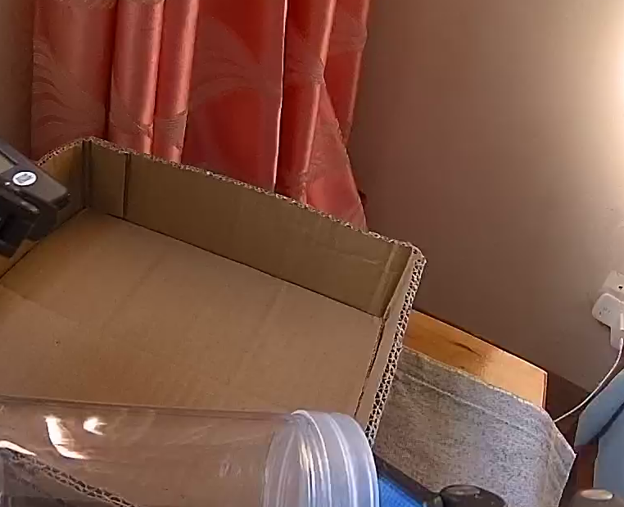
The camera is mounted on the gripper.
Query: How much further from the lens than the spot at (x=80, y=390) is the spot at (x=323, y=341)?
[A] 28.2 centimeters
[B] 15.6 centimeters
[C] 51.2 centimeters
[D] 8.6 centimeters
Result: D
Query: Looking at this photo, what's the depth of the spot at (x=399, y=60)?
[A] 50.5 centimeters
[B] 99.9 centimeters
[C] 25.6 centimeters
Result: B
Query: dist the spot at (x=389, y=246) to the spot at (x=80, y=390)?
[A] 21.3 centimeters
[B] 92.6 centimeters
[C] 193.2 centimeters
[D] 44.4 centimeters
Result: A
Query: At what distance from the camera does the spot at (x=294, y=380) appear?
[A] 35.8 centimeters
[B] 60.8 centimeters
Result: A
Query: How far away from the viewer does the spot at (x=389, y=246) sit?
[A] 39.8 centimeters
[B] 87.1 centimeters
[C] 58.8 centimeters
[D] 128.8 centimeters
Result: A
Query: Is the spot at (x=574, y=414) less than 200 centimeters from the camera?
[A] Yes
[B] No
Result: A
